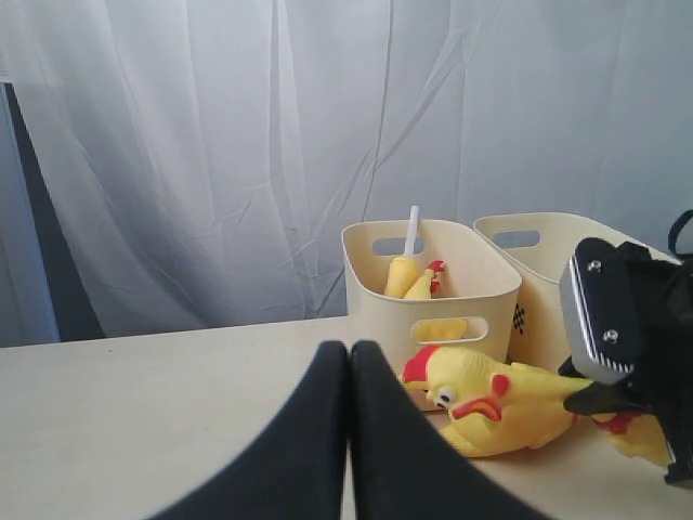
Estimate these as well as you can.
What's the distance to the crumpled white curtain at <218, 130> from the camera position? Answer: 81.7 centimeters
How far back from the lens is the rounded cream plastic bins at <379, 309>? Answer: 53.6 centimeters
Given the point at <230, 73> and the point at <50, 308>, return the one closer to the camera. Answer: the point at <230, 73>
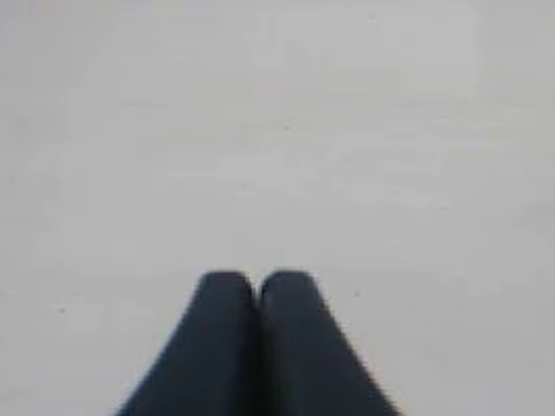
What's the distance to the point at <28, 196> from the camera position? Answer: 47.4 centimeters
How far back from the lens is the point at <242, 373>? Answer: 9.4 centimeters
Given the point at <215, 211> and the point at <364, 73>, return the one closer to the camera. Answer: the point at <215, 211>
